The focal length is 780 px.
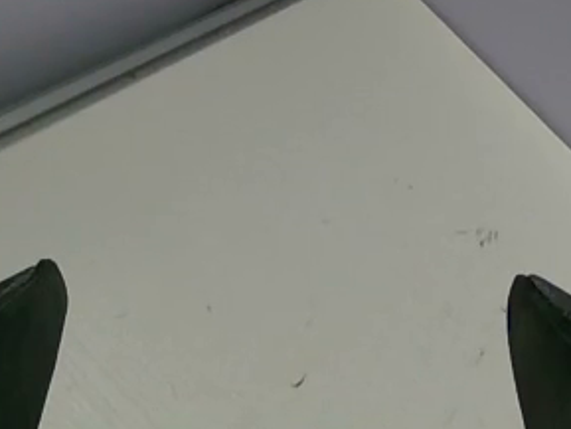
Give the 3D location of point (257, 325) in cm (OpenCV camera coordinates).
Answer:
(-1.6, 6.7, 47.1)

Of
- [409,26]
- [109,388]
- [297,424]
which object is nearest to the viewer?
[109,388]

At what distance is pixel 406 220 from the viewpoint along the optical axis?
565 millimetres

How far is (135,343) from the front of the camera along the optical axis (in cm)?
43.5

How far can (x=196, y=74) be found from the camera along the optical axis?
0.556 meters

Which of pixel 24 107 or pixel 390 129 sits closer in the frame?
pixel 24 107

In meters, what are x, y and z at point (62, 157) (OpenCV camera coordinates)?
(-0.136, -0.035, 0.477)

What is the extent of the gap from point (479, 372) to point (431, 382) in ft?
0.138

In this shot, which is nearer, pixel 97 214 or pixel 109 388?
pixel 109 388

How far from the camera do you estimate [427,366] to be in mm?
507

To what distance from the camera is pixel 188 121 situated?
530mm

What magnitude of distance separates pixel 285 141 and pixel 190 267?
0.437 feet

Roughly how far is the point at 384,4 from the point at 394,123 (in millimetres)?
137

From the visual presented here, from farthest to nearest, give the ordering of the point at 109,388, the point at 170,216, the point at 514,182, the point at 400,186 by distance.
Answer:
the point at 514,182, the point at 400,186, the point at 170,216, the point at 109,388

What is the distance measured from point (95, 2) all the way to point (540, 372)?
43.3 cm

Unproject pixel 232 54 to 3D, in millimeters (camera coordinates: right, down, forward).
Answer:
(-39, -120, 581)

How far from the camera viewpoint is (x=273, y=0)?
65.0 centimetres

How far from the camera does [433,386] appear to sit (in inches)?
19.71

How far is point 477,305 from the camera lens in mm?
551

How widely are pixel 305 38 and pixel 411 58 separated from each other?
104 millimetres

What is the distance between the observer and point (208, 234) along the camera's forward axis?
1.609 feet

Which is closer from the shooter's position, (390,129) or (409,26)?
(390,129)
